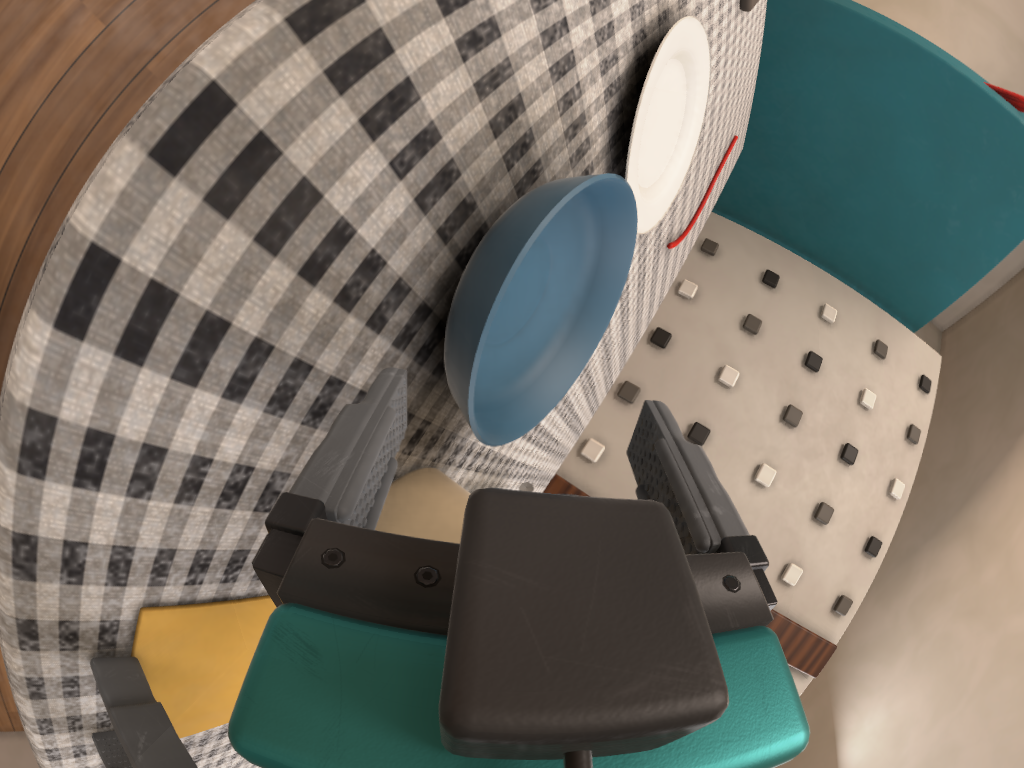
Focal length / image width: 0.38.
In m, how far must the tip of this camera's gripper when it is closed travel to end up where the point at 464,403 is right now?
0.032

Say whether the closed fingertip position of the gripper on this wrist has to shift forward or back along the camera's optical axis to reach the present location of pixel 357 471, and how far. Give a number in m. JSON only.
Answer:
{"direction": "back", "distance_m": 0.061}

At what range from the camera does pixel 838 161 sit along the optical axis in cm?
71.6

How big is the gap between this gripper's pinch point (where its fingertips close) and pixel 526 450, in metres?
0.310

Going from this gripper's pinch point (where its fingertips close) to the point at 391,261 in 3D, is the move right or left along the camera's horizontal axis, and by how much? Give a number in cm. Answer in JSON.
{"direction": "left", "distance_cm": 5.4}

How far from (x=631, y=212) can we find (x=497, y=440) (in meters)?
0.162

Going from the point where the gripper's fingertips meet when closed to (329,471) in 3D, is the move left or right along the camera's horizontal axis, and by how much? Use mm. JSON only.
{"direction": "left", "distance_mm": 52}

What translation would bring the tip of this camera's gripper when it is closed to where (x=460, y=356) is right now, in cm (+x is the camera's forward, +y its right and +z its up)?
(0.7, -2.7, 2.4)

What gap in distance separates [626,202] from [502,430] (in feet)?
0.519

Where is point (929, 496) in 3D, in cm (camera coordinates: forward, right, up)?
(127.5, 243.0, -65.5)

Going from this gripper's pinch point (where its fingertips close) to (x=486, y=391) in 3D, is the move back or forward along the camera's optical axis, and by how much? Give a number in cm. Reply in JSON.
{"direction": "forward", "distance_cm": 9.0}

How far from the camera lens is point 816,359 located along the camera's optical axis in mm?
981

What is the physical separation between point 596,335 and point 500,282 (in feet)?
0.539

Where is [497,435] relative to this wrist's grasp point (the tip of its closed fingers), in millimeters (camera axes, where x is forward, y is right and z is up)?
(73, -13, -18)

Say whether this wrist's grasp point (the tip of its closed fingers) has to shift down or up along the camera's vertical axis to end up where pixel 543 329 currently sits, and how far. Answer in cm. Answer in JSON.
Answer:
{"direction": "up", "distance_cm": 5.2}

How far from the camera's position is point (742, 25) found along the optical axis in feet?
1.127

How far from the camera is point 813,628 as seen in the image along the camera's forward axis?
76.9cm

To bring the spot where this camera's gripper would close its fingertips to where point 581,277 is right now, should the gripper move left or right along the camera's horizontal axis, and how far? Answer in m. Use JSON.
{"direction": "right", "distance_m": 0.046}

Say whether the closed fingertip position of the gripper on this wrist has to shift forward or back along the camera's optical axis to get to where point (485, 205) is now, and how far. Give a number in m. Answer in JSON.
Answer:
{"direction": "forward", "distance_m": 0.020}

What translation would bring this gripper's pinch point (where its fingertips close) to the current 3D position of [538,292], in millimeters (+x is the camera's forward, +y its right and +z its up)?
(100, 13, 73)
